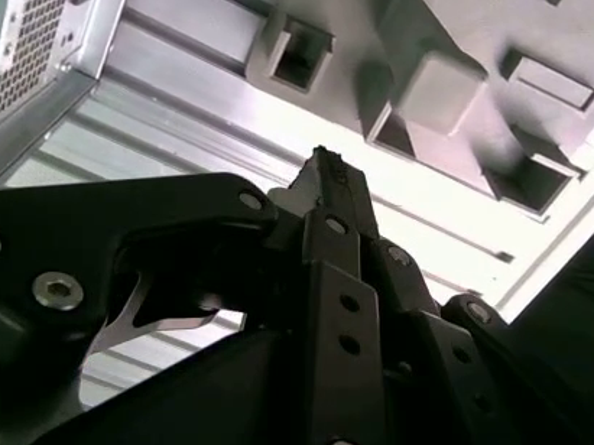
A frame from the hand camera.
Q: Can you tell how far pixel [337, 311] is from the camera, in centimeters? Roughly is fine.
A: Somewhere near 9 cm.
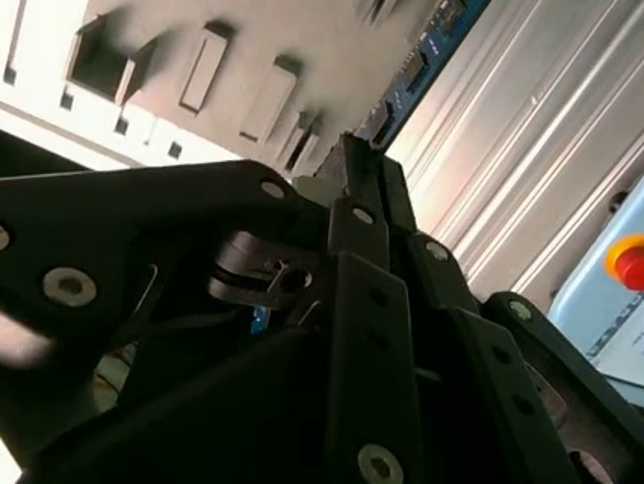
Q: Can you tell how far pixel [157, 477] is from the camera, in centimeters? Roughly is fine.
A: Somewhere near 6 cm.
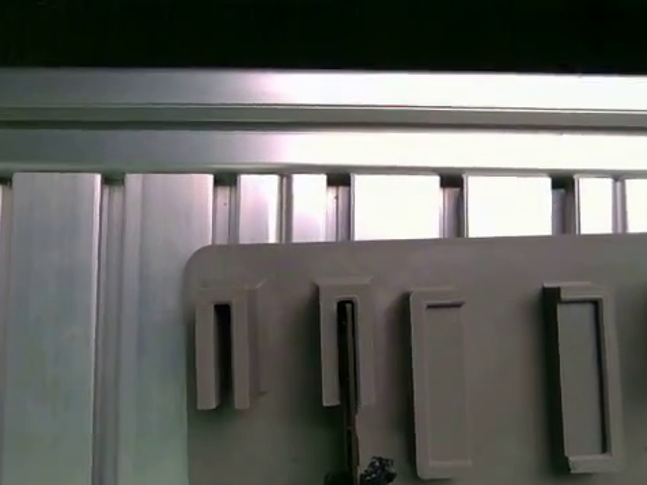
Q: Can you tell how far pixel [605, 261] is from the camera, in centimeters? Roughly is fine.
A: Somewhere near 18 cm.
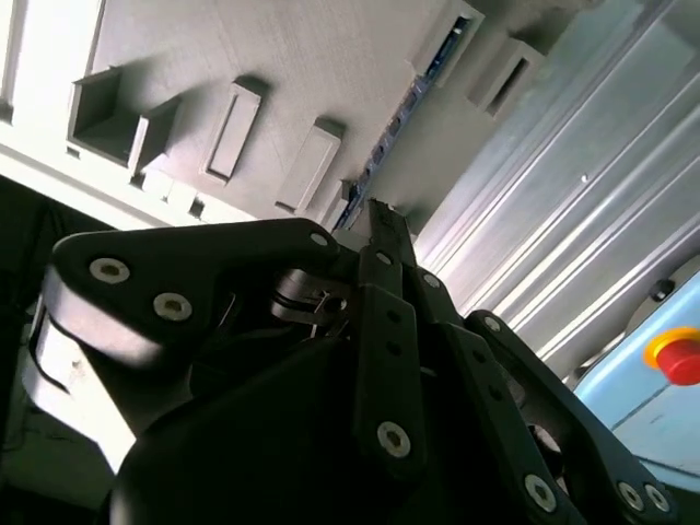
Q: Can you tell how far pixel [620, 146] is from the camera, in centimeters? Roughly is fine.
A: Somewhere near 25 cm.
